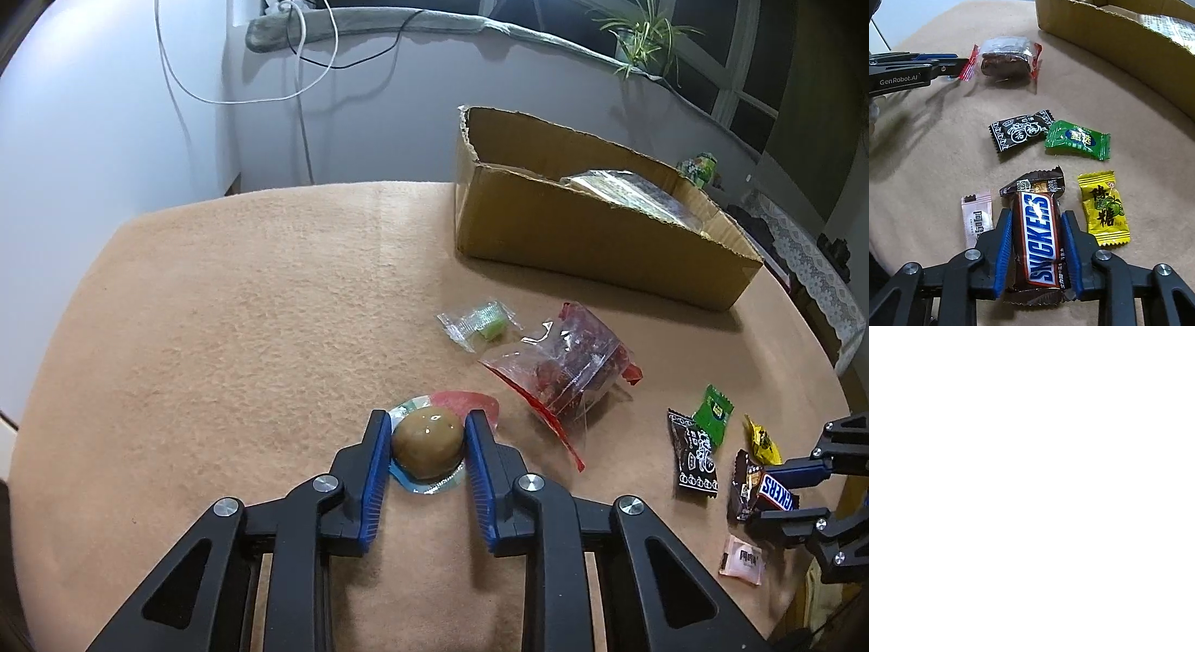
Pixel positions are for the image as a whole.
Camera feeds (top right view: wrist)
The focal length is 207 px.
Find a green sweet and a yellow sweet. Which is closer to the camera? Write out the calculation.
Green sweet: pixel (1077, 140), depth ≈ 14.4 cm
Yellow sweet: pixel (1104, 210), depth ≈ 11.6 cm
Compare the depths: 11.6 < 14.4
Answer: yellow sweet
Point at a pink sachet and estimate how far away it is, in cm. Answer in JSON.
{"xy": [977, 218], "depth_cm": 12.8}
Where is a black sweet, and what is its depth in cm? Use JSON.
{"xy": [1022, 131], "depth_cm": 14.7}
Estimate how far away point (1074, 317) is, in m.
0.10
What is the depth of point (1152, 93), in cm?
16.8
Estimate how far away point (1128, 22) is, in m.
0.13
